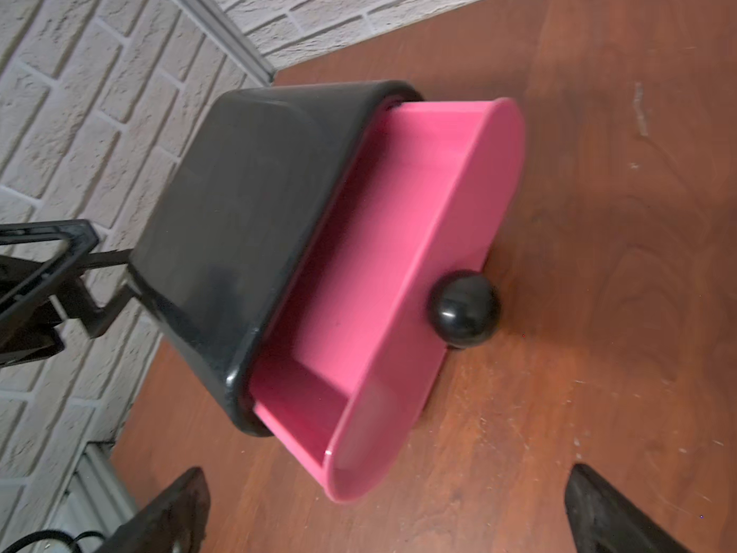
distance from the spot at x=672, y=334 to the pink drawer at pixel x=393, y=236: 191 mm
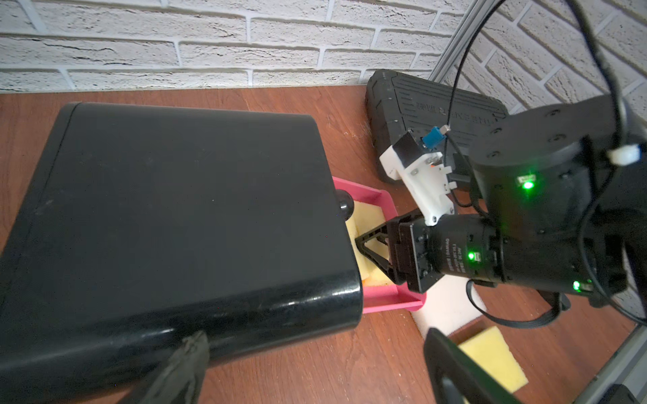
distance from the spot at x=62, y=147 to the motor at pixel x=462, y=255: 313 mm
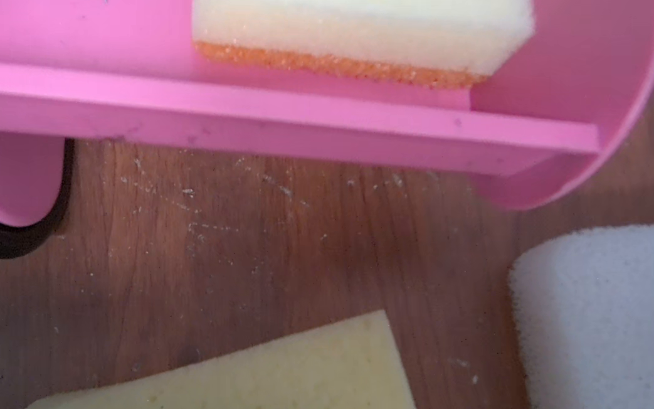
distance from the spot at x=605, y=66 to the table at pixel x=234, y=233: 98 mm
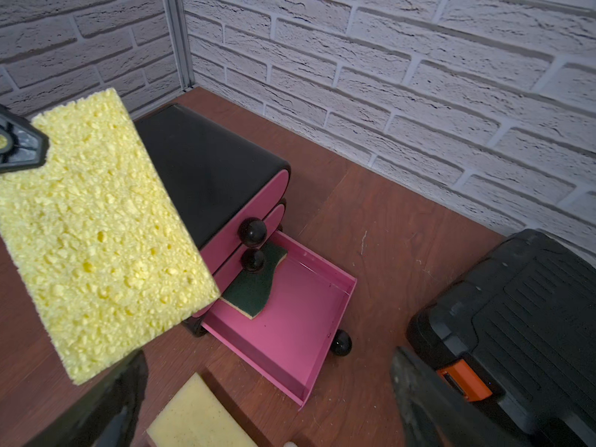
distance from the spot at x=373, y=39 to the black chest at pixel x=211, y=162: 365 mm
